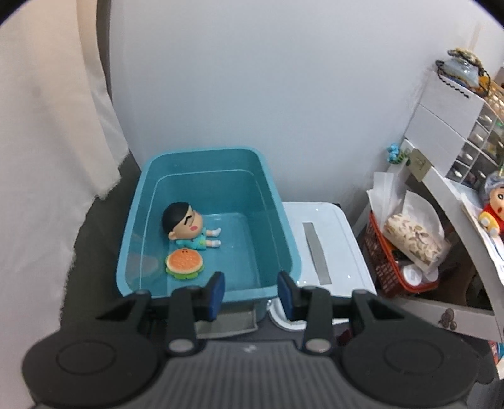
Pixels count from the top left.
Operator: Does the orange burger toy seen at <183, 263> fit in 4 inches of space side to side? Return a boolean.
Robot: true
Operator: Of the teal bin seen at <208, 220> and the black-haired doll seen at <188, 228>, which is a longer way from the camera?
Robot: teal bin
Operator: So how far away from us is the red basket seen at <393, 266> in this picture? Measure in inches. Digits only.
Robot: 15
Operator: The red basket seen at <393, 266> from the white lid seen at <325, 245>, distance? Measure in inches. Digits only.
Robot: 6
